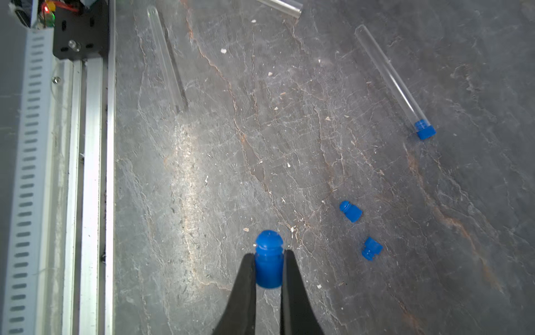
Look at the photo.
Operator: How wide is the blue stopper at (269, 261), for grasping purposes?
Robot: around 1.4 centimetres
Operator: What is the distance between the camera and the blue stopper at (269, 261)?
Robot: around 8.7 centimetres
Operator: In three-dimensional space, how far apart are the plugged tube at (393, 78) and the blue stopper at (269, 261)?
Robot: around 27.6 centimetres
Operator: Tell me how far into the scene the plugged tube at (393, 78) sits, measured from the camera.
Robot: around 24.7 centimetres
